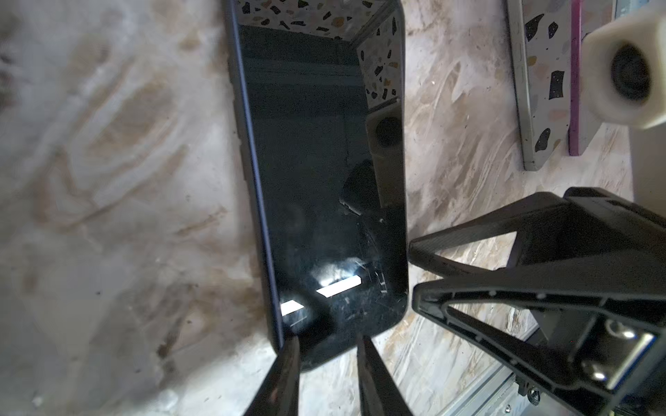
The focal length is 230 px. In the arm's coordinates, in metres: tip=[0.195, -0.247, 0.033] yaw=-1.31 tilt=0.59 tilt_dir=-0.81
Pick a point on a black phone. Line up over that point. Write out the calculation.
Black phone: at (317, 55)
Going straight down, the gripper lands at: (310, 334)
Offset right in the picture ≈ 0.010 m
Offset up in the picture ≈ 0.111 m
Picture right, in the arm's axes = (cos(yaw), sin(yaw)) = (cos(-1.31), sin(-1.31)) = (0.258, -0.966)
Picture up, in the arm's axes = (-sin(yaw), cos(yaw)) = (0.966, 0.258)
Move = offset right × picture right + offset up × picture up = 0.010 × (0.258, -0.966) + 0.111 × (0.966, 0.258) = (0.110, 0.019) m
Target = tip + move = (0.195, -0.247) + (0.110, 0.019) = (0.305, -0.228) m
Distance to move = √(0.110² + 0.019²) = 0.112 m
Lined up before the move (within 0.02 m)? 0.112 ≥ 0.02, so no
